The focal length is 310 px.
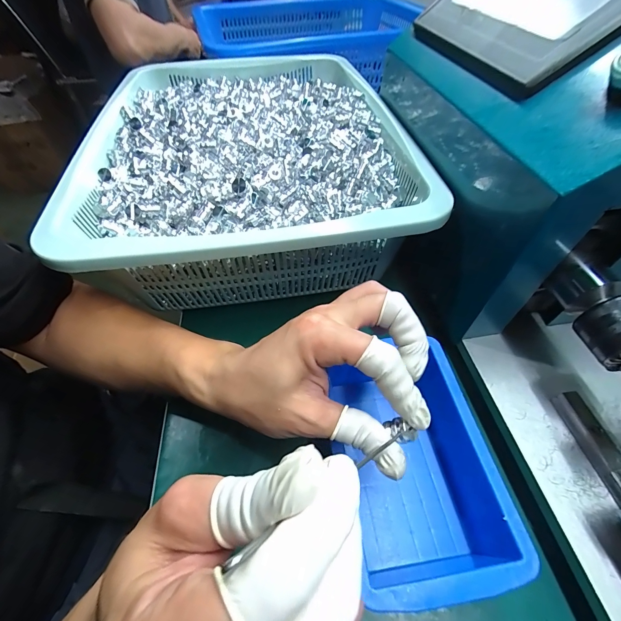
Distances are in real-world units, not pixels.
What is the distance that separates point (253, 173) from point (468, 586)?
0.315 metres

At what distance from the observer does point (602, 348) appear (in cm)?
18.7

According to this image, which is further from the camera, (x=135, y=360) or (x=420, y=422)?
(x=135, y=360)

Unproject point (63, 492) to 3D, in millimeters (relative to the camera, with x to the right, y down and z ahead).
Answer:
(-239, 176, 295)

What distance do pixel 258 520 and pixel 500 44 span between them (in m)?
0.329

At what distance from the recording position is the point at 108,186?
0.290m

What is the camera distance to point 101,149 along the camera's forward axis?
0.319 meters

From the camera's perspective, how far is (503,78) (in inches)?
8.25

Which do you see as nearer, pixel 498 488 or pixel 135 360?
pixel 498 488

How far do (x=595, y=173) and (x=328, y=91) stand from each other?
0.329 metres

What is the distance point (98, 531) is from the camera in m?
0.315

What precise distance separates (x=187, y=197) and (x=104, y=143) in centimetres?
15.0

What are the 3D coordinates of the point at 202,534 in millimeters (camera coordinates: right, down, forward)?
(-35, 72, 99)

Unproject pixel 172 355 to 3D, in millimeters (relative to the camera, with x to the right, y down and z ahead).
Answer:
(-94, 31, 209)

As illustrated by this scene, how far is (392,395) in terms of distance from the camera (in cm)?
15.5

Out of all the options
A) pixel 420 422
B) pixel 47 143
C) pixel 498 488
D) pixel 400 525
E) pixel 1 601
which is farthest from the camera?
pixel 47 143

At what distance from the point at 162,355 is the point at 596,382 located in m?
0.334

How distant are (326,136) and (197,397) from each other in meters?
0.272

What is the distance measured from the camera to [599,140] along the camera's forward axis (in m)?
0.162

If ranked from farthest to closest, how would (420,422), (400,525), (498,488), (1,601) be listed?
1. (1,601)
2. (400,525)
3. (498,488)
4. (420,422)

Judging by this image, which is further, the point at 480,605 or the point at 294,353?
the point at 480,605

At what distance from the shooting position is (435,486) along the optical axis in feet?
0.731

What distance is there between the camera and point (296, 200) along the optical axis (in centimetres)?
26.4
